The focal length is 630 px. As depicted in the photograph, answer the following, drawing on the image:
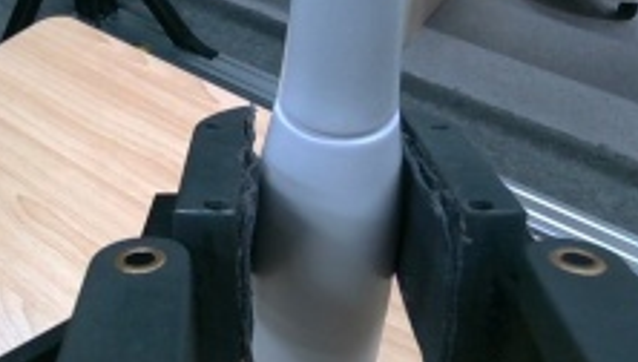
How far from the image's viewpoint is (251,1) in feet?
5.43

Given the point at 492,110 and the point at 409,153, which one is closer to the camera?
the point at 409,153

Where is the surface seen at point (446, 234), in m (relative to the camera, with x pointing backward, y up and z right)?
(-0.079, -0.006, 0.015)

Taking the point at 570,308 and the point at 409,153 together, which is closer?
the point at 570,308

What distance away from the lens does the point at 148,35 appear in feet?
4.94

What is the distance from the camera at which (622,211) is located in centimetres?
126.4

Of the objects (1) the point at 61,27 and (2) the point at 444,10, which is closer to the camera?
(1) the point at 61,27

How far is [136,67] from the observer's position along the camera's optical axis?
0.54 m

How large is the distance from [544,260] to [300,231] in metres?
0.03

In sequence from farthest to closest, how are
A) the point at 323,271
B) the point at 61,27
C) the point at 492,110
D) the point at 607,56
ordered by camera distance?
1. the point at 607,56
2. the point at 492,110
3. the point at 61,27
4. the point at 323,271

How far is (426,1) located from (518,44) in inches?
10.04

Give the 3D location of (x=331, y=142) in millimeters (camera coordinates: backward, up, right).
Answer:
(-83, 5, 2)

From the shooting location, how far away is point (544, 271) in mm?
71

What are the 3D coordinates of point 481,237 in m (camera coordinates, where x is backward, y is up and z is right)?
(-0.076, -0.006, 0.019)

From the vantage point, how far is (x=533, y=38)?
1.62 metres

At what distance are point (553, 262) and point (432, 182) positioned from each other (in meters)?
0.02

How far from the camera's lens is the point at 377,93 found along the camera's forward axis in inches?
3.22

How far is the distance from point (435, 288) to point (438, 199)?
0.01m

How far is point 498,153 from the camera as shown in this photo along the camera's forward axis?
1.33 meters

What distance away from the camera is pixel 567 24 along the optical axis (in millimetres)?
1667

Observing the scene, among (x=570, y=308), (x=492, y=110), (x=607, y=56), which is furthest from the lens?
(x=607, y=56)

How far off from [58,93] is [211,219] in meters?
0.49

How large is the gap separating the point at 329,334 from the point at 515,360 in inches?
1.23
